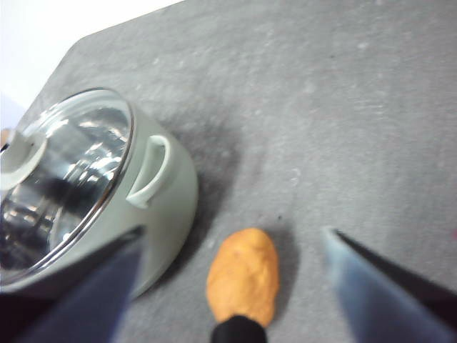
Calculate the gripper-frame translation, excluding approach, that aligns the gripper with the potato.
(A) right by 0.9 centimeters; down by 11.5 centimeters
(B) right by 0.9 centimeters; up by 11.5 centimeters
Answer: (A)
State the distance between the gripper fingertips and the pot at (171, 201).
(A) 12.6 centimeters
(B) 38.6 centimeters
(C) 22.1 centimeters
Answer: (C)
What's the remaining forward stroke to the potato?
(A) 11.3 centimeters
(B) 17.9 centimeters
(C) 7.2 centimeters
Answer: (A)
